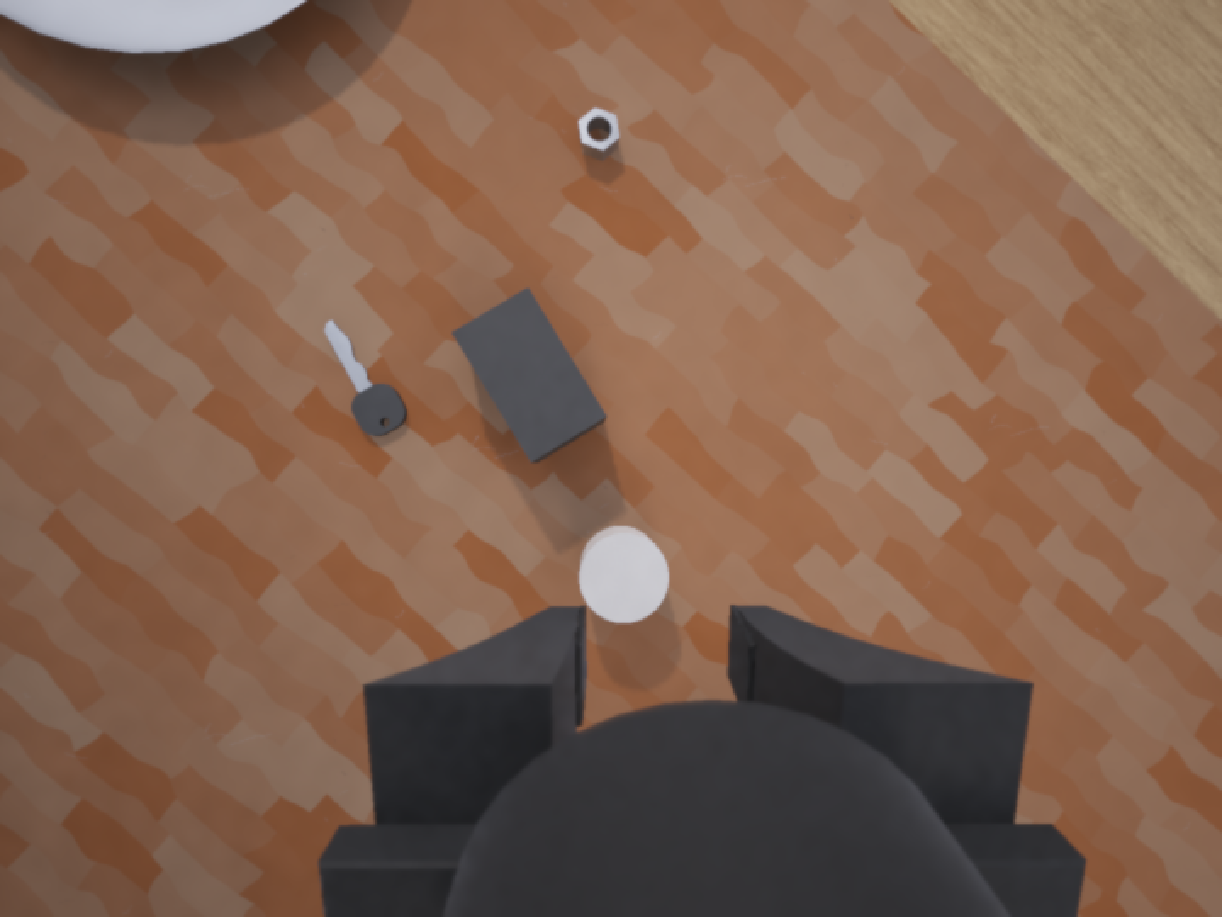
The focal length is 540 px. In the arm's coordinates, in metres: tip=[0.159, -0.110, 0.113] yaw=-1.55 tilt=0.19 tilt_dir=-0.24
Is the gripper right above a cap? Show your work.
Cap: pixel (623, 574)
Spot straight below the gripper: (627, 567)
Error right in the picture ≈ -0.002 m
Error up in the picture ≈ -0.003 m
Picture right, in the arm's axes = (cos(yaw), sin(yaw)) = (cos(-1.55), sin(-1.55)) = (0.021, -1.000)
Picture up, in the arm's axes = (-sin(yaw), cos(yaw)) = (1.000, 0.021)
Move = error right × picture right + error up × picture up = -0.002 × (0.021, -1.000) + (-0.003) × (1.000, 0.021) = (-0.003, 0.002) m
New position = tip + move = (0.159, -0.110) + (-0.003, 0.002) = (0.156, -0.108) m
Length of the move = √((-0.003)² + 0.002²) = 0.004 m
Lined up (within 0.02 m)? 0.004 < 0.02, so yes
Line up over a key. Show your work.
Key: pixel (369, 394)
Spot straight below the gripper: (627, 567)
Error right in the picture ≈ -0.108 m
Error up in the picture ≈ 0.070 m
Picture right, in the arm's axes = (cos(yaw), sin(yaw)) = (cos(-1.55), sin(-1.55)) = (0.021, -1.000)
Picture up, in the arm's axes = (-sin(yaw), cos(yaw)) = (1.000, 0.021)
Move = error right × picture right + error up × picture up = -0.108 × (0.021, -1.000) + 0.070 × (1.000, 0.021) = (0.068, 0.109) m
New position = tip + move = (0.159, -0.110) + (0.068, 0.109) = (0.227, -0.001) m
Length of the move = √(0.068² + 0.109²) = 0.128 m
Lined up to begin with (within 0.02 m)? 0.128 ≥ 0.02, so no
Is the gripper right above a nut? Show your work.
Nut: pixel (599, 123)
Spot straight below the gripper: (627, 567)
Error right in the picture ≈ -0.009 m
Error up in the picture ≈ 0.187 m
Picture right, in the arm's axes = (cos(yaw), sin(yaw)) = (cos(-1.55), sin(-1.55)) = (0.021, -1.000)
Picture up, in the arm's axes = (-sin(yaw), cos(yaw)) = (1.000, 0.021)
Move = error right × picture right + error up × picture up = -0.009 × (0.021, -1.000) + 0.187 × (1.000, 0.021) = (0.187, 0.013) m
New position = tip + move = (0.159, -0.110) + (0.187, 0.013) = (0.346, -0.097) m
Length of the move = √(0.187² + 0.013²) = 0.187 m
Lined up (within 0.02 m)? 0.187 ≥ 0.02, so no
